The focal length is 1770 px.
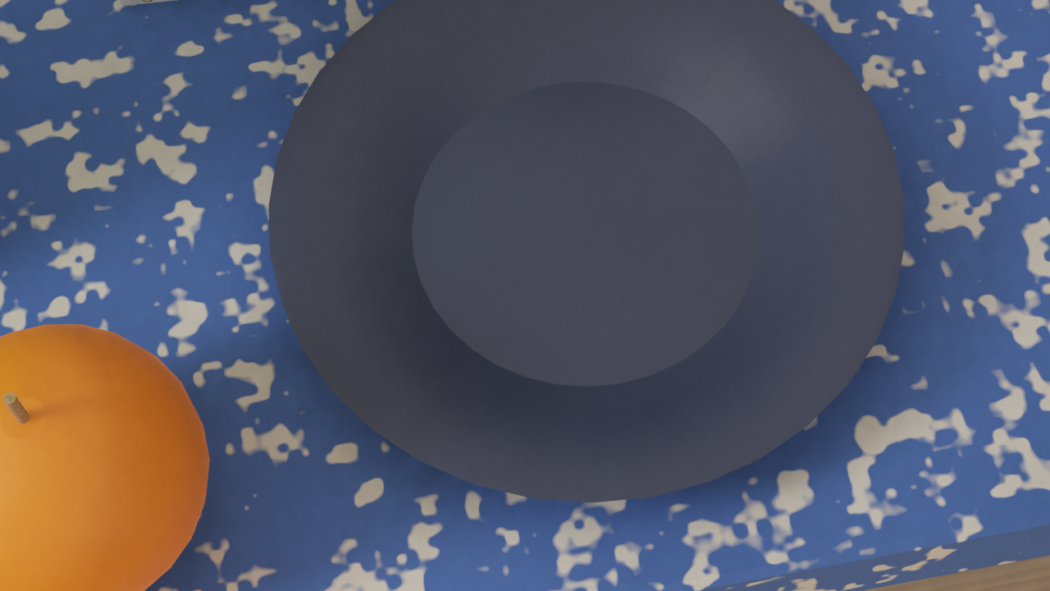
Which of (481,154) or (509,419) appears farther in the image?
(481,154)

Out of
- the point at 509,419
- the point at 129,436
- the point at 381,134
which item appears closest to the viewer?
the point at 129,436

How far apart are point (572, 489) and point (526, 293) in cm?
5.7

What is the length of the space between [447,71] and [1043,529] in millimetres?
181

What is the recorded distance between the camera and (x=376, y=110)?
440mm

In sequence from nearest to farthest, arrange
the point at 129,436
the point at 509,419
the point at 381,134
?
the point at 129,436, the point at 509,419, the point at 381,134

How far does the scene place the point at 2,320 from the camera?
0.429 meters

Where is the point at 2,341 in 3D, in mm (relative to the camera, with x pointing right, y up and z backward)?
(-109, -10, -371)

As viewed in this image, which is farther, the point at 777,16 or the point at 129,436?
the point at 777,16

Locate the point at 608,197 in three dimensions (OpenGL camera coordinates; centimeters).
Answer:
(2.0, 2.4, -43.6)

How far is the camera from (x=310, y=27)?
0.466 m

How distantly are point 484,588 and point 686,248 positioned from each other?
0.097 meters

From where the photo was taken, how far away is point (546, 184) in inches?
17.26

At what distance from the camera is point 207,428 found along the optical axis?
16.36 inches

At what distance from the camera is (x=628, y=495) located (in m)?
0.388

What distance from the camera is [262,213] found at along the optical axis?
17.36 inches

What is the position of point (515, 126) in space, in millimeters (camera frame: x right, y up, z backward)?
(-2, 42, -446)

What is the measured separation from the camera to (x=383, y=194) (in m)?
0.433

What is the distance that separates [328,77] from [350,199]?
0.107ft

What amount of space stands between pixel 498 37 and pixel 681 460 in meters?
0.124

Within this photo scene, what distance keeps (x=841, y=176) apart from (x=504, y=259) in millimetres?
84

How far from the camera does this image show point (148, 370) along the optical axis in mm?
372

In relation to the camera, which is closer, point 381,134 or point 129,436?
point 129,436
